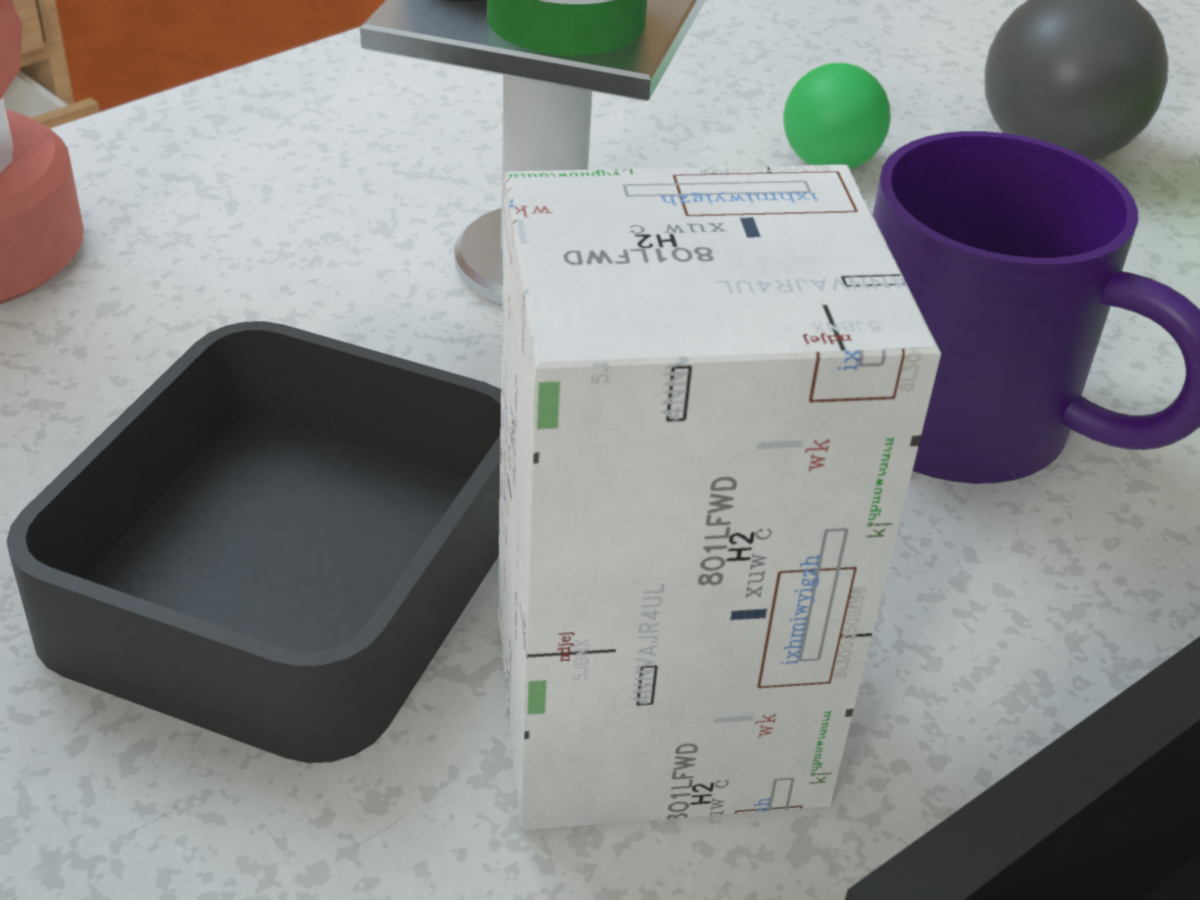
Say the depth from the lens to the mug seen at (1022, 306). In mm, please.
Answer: 406
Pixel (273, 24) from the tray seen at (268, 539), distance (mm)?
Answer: 2122
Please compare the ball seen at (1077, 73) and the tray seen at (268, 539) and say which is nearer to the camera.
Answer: tray
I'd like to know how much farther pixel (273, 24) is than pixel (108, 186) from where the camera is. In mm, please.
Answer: 1829
